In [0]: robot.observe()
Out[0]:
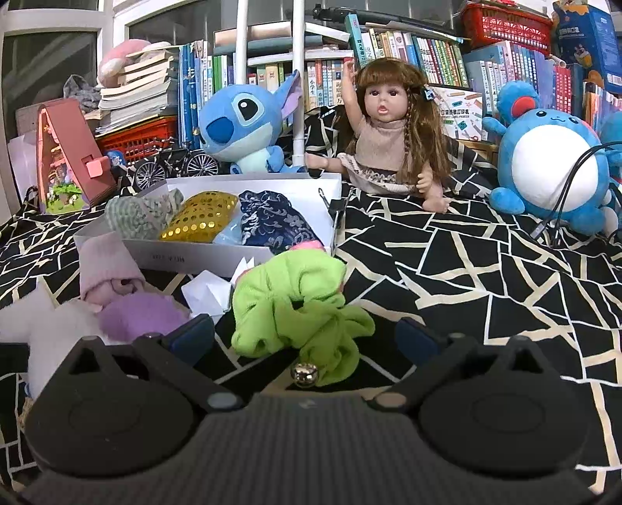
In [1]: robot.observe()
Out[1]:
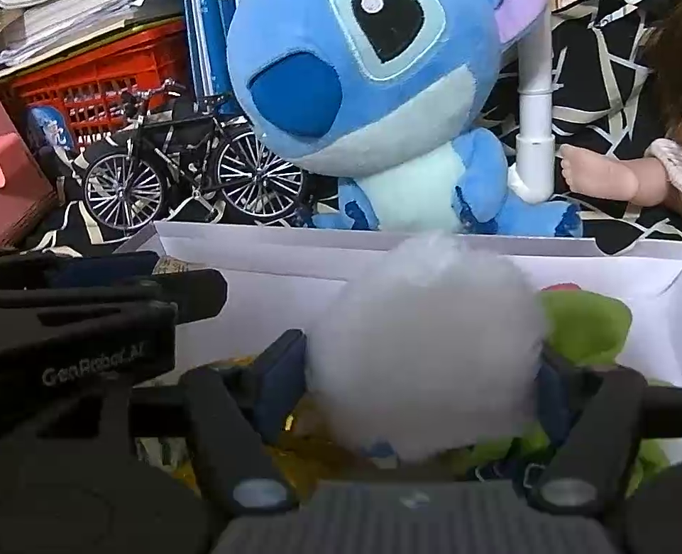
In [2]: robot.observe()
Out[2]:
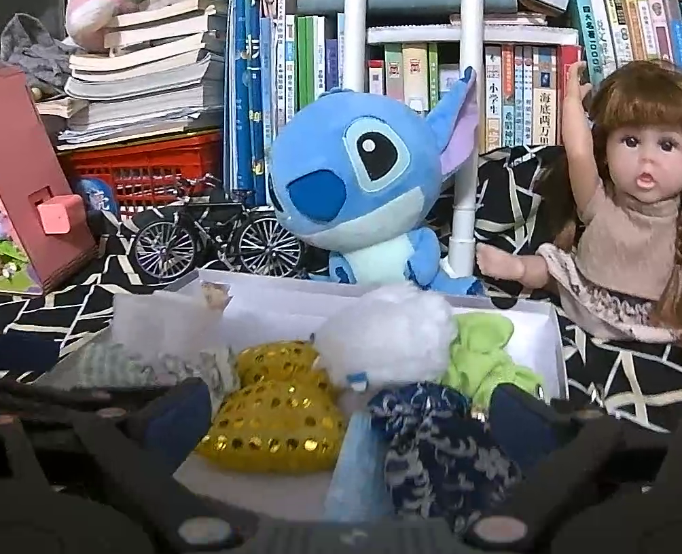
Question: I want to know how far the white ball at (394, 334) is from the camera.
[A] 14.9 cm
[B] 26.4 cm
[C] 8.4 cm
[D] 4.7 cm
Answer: B

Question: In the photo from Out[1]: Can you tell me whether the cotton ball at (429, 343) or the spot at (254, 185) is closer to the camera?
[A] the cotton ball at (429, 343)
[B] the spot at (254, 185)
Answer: A

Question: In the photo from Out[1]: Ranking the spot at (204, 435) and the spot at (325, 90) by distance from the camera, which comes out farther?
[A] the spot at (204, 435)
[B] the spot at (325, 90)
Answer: B

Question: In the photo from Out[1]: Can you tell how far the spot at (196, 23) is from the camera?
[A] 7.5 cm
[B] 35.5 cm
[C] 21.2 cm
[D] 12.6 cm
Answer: B

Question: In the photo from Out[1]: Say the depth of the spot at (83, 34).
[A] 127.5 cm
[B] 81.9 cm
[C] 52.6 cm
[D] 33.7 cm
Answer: D

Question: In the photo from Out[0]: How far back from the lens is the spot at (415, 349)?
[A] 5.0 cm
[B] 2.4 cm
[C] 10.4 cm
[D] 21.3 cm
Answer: C

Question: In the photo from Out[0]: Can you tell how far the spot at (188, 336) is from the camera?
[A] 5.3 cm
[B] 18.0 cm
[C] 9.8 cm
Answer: C

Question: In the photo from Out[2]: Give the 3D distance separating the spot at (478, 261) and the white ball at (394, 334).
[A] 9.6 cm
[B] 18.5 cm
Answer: B

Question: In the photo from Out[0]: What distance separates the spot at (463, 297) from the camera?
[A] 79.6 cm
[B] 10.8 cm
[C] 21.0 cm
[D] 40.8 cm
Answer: C

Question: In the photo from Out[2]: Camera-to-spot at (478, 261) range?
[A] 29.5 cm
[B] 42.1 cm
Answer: B

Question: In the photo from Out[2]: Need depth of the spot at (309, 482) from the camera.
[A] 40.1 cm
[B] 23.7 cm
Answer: B

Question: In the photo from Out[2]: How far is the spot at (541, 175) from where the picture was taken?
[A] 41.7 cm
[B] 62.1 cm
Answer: A

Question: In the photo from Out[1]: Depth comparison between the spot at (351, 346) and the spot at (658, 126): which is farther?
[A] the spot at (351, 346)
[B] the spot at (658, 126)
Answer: B

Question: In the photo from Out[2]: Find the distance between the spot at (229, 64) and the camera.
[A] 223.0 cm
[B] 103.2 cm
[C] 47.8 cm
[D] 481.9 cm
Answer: C

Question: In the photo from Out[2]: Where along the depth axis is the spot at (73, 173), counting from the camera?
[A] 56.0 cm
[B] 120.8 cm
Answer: A

